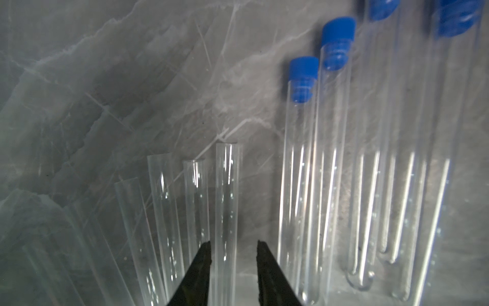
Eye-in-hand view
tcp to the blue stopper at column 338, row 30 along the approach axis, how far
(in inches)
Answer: The blue stopper at column 338, row 30 lies ahead of the gripper tips, along the gripper axis, by 1.7 in.
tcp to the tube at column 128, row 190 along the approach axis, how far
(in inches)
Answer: The tube at column 128, row 190 lies ahead of the gripper tips, along the gripper axis, by 1.8 in.
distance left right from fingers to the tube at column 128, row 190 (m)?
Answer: Measured sideways from the fingers, the position of the tube at column 128, row 190 is 0.087 m left.
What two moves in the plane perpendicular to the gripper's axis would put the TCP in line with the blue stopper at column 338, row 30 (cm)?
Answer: Aligning the claw with the blue stopper at column 338, row 30 in the tool frame takes 5.1 cm right and 10.1 cm up.
